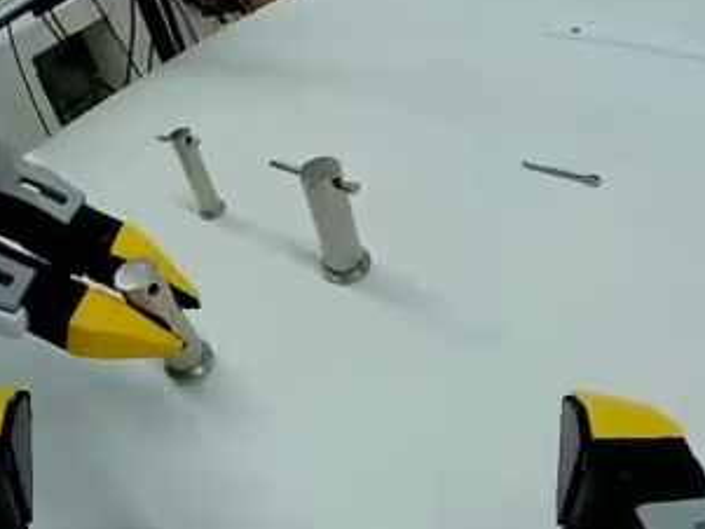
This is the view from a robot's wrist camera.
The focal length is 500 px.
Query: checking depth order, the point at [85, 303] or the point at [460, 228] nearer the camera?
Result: the point at [85, 303]
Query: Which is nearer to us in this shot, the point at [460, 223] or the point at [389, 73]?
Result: the point at [460, 223]
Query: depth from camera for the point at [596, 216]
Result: ~0.254 metres
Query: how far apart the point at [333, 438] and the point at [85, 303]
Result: ~0.113 metres
